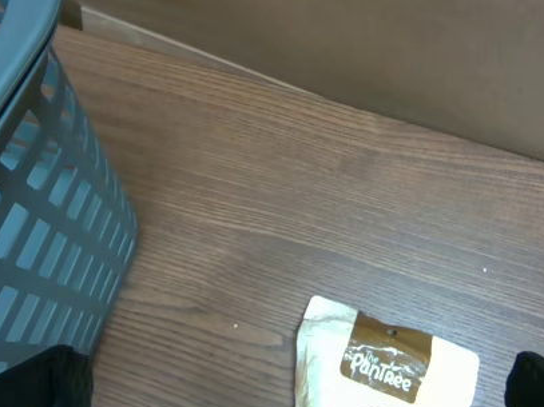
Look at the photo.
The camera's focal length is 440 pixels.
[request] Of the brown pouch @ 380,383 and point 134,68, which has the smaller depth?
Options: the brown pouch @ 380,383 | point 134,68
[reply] the brown pouch @ 380,383
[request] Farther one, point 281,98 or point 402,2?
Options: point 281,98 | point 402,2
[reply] point 281,98
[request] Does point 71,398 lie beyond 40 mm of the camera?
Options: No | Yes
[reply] Yes
